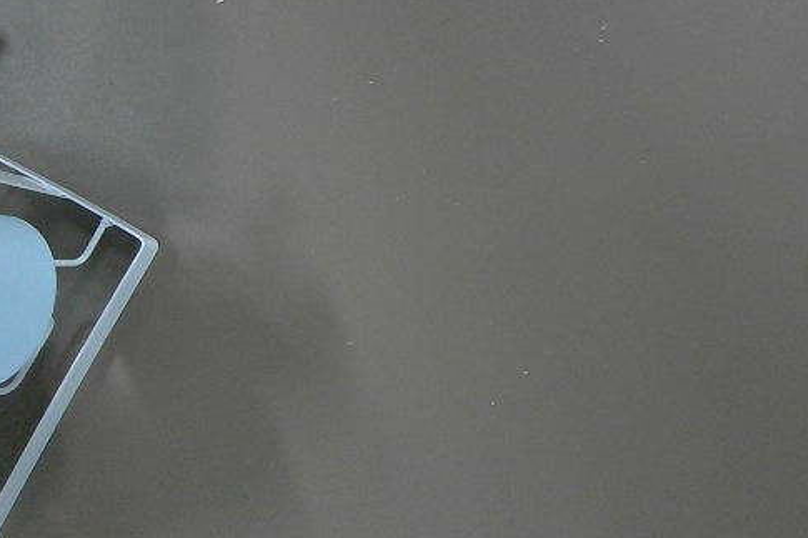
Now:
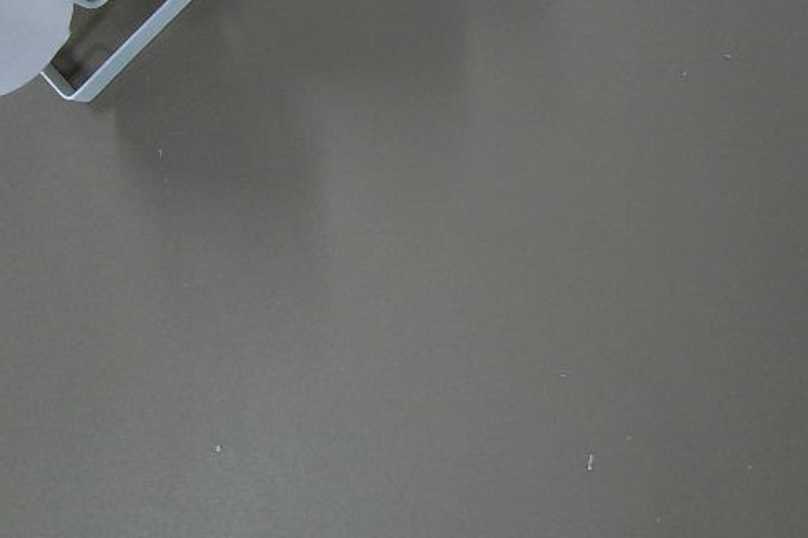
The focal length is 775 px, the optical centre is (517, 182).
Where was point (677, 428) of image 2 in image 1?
out of view
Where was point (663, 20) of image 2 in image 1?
[457, 361]
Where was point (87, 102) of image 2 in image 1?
out of view
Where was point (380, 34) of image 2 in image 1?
[201, 468]
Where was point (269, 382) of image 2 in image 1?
out of view
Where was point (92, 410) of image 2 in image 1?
out of view
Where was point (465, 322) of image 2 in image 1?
out of view
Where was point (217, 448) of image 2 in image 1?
out of view
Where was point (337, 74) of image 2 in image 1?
[171, 522]
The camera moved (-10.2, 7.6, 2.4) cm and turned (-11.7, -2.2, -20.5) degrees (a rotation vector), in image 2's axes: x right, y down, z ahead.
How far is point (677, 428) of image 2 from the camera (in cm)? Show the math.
In image 1: out of view, so can't triangulate
Estimated depth ≈ 37.6 cm
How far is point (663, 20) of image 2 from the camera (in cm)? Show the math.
In image 1: (457, 361)
Lens distortion: small
With the camera's turn undone = (457, 361) rotated by (11.7, 2.2, 20.5) degrees = (458, 177)
Disparity in x = 458 - 663 = -205 px
Pixels from centre = 458 - 517 = -59 px
Depth = (focal length × move right - pixels from centre × move ahead) / disparity = (775 × (-10.2) - (-59) × 2.4) / (-205) = (-7905 - (-141.6)) / (-205) = -7763.4 / (-205) = 37.9 cm
